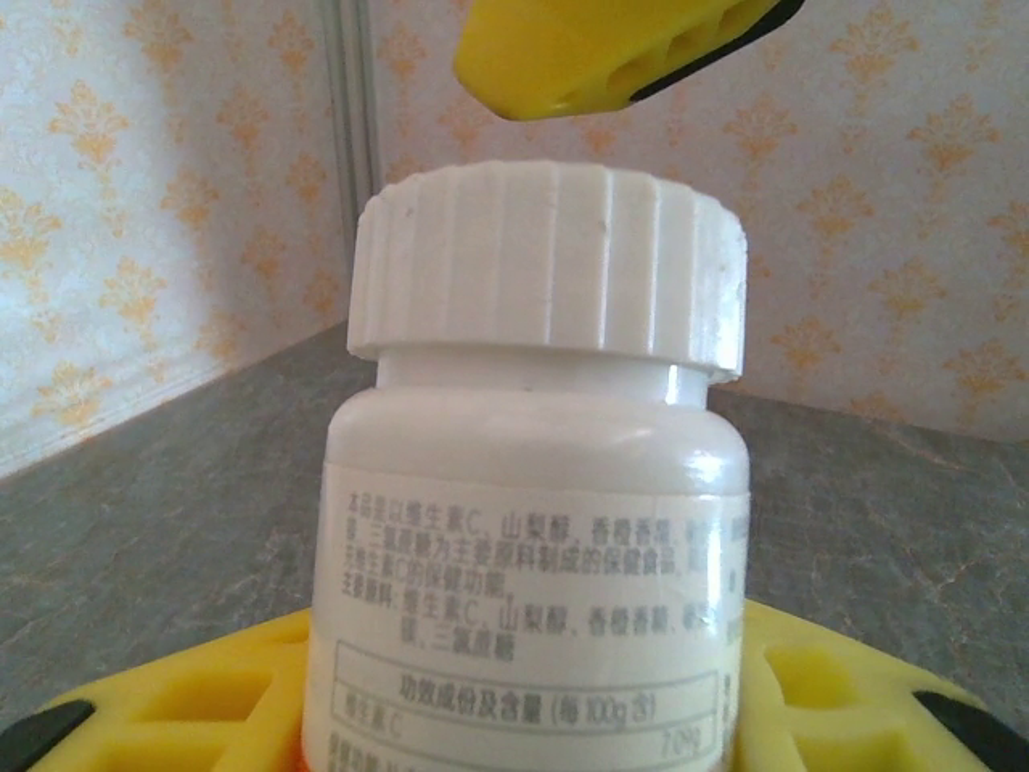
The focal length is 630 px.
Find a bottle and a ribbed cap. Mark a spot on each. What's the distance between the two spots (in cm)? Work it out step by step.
Bottle: pixel (531, 562), depth ≈ 4.7 cm
Ribbed cap: pixel (494, 253), depth ≈ 5.1 cm
Offset across the image ≈ 2.4 cm
Depth offset = 5.1 - 4.7 = 0.4 cm
Distance = √(offset across the image² + depth offset²) = √(2.4² + 0.4²) = 2.4 cm
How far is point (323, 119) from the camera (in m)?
0.658
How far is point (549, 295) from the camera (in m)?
0.050
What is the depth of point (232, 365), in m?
0.609
